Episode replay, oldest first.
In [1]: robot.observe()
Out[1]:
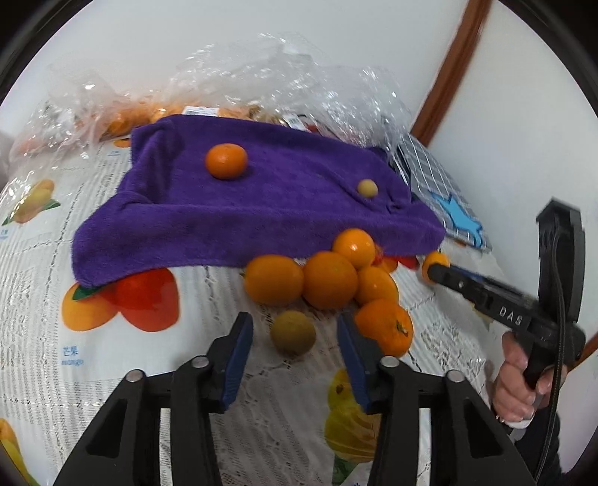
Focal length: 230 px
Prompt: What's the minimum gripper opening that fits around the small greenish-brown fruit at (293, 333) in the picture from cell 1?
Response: Something like 25 mm.

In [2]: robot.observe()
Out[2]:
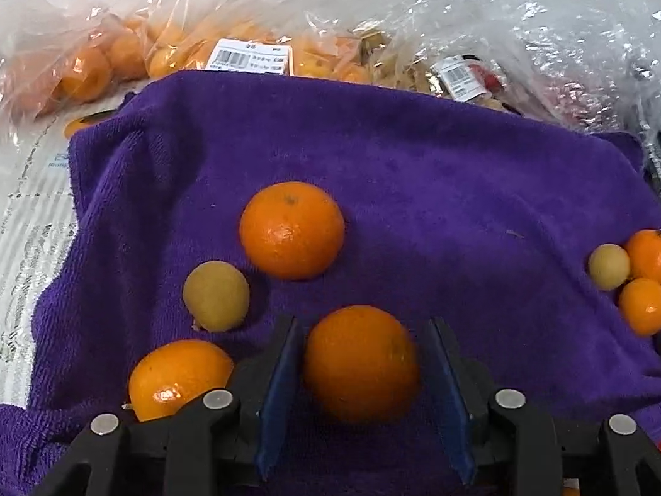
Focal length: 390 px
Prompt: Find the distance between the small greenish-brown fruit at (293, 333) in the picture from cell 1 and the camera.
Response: 118 mm or so.

